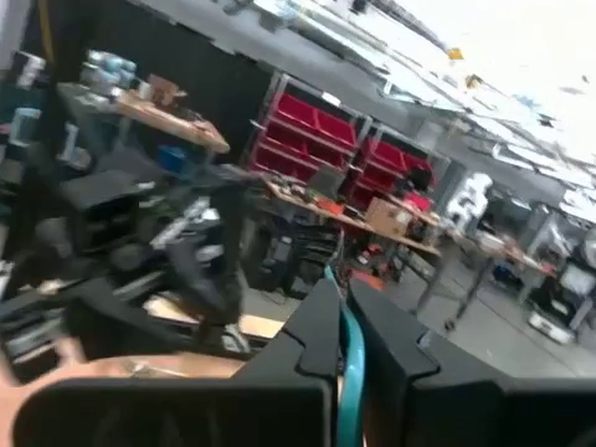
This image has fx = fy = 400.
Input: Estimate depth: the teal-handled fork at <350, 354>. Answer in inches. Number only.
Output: 3.3
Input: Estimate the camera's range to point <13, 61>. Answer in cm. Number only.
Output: 207.8
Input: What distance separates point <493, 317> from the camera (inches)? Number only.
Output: 198.3
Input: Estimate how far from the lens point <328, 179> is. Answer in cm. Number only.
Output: 392.0
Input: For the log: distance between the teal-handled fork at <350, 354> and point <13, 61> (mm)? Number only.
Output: 2634
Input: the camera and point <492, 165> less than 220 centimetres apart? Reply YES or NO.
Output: NO.
